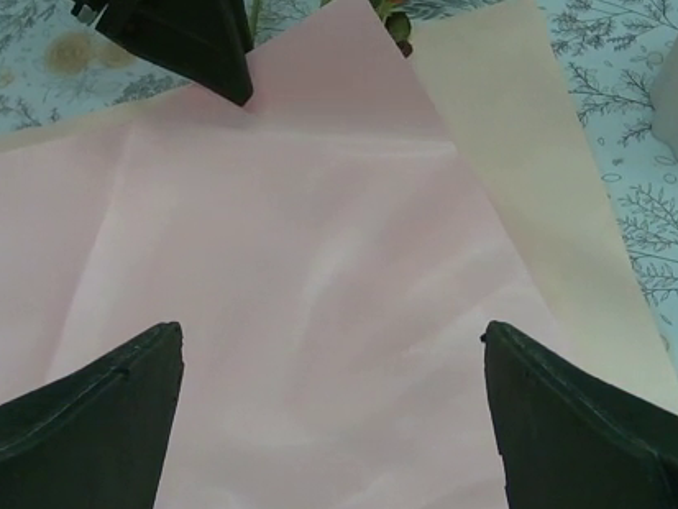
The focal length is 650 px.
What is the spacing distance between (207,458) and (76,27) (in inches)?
13.07

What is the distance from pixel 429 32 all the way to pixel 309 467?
28.2 centimetres

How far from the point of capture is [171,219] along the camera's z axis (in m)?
0.394

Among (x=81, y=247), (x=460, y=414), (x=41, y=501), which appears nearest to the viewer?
(x=41, y=501)

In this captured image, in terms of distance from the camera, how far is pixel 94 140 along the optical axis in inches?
15.08

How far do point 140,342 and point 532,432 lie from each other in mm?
76

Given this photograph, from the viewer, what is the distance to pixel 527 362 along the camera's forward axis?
117 millimetres

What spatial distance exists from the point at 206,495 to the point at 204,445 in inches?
1.02

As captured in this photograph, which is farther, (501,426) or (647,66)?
(647,66)

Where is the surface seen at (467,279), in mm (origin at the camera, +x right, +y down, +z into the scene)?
(72, 14, 364)

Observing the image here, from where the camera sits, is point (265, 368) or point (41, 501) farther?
point (265, 368)

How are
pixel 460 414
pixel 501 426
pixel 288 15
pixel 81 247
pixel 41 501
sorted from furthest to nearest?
pixel 288 15, pixel 81 247, pixel 460 414, pixel 501 426, pixel 41 501

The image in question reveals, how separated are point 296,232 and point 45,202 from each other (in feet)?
0.475

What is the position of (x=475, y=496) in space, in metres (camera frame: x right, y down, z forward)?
(0.069, 0.122, 0.325)

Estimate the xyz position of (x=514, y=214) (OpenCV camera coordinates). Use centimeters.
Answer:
(10.1, -2.3, 37.2)

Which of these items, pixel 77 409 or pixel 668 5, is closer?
pixel 77 409

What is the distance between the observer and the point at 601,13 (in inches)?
16.09

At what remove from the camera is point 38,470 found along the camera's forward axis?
0.079m

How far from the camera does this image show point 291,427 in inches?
13.84

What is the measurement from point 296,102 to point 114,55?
0.579 ft

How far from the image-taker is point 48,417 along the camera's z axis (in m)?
0.088

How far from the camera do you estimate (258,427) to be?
13.94 inches

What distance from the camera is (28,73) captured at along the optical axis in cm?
46.9
